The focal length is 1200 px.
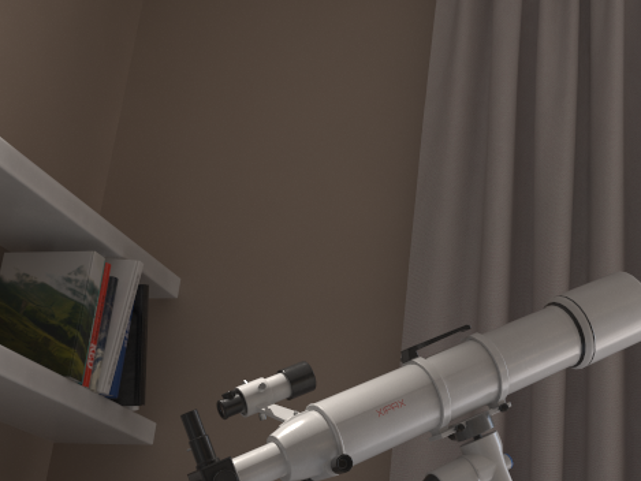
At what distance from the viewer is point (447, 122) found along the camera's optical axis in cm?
262

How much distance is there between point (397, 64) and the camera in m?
2.84

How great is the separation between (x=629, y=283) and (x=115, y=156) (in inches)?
59.3

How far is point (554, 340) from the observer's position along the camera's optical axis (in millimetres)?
1780

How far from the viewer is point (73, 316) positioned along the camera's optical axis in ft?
7.85

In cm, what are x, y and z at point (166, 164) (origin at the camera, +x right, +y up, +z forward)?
(-36, 18, 293)

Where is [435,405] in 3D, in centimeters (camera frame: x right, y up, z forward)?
(16, -23, 168)

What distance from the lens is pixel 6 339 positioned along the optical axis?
7.93 ft

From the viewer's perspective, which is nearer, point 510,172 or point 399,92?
point 510,172

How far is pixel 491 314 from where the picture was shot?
2.38m

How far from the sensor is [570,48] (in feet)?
8.42

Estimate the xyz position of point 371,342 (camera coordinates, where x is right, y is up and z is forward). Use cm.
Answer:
(11, -22, 261)

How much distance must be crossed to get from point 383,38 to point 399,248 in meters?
0.54

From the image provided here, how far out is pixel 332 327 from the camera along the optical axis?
265 centimetres

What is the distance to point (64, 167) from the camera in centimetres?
279

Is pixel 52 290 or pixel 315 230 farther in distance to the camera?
pixel 315 230

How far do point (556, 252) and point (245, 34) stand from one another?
1046mm

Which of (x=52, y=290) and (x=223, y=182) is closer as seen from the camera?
(x=52, y=290)

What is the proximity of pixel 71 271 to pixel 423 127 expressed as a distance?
799 mm

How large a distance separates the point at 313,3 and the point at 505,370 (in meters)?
1.49

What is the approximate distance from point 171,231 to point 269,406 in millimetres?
1220

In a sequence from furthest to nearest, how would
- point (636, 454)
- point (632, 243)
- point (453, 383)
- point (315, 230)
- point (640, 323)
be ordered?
point (315, 230) > point (632, 243) > point (636, 454) > point (640, 323) > point (453, 383)

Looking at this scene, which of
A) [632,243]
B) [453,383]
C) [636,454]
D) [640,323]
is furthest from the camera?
[632,243]
